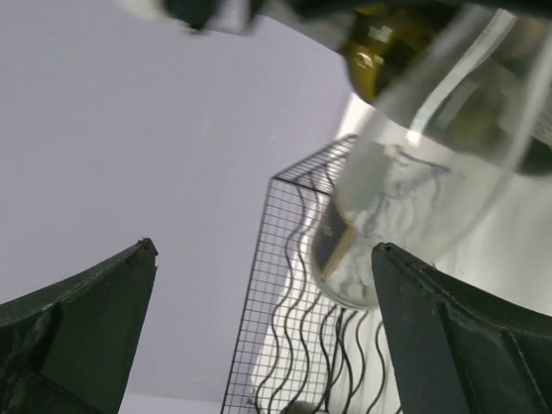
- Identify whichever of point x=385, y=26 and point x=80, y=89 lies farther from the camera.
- point x=80, y=89
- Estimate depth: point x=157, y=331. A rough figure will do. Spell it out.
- seventy-one centimetres
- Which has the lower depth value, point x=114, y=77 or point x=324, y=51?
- point x=114, y=77
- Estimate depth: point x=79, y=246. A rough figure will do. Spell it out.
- sixty-four centimetres
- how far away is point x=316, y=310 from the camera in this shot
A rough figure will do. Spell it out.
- sixty-two centimetres
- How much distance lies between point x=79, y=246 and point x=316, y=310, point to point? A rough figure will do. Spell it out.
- forty centimetres
